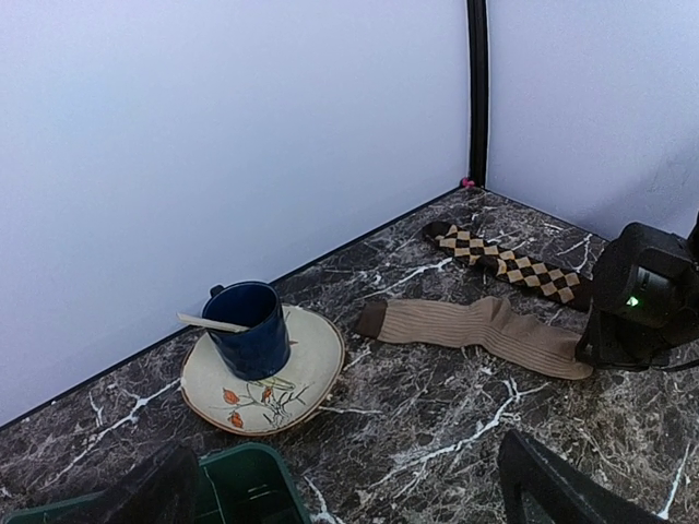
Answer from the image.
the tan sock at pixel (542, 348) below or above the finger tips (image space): above
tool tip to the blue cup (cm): 31
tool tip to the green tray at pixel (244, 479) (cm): 26
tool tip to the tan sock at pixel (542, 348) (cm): 41
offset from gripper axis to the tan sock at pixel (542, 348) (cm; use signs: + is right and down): (25, 18)
